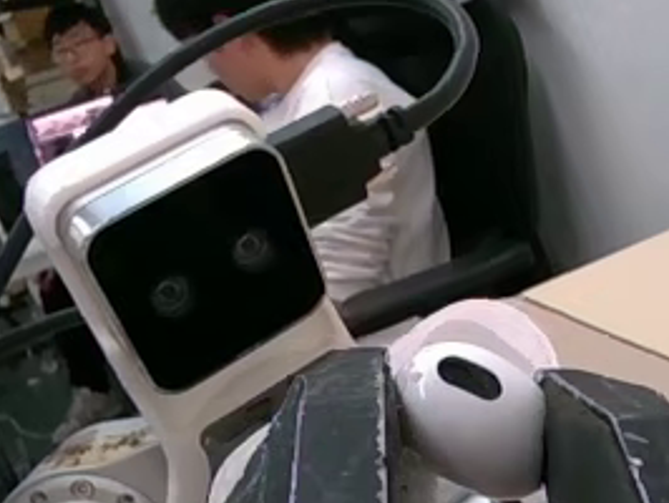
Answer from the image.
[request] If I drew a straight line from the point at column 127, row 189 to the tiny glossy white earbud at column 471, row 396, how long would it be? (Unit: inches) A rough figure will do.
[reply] 4 inches
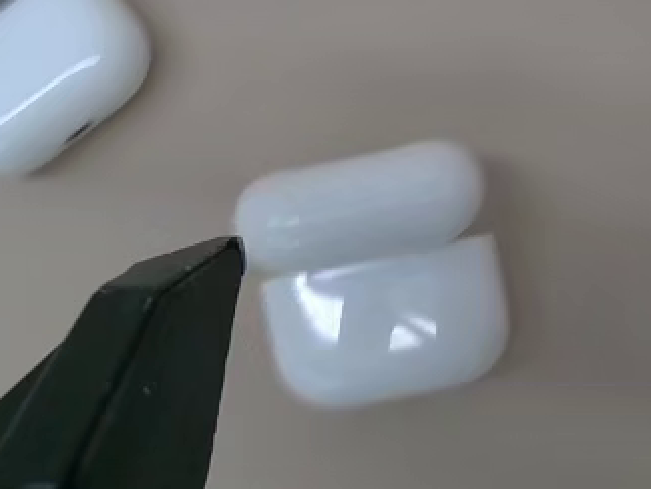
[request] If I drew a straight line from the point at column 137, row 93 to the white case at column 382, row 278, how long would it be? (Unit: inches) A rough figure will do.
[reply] 3 inches
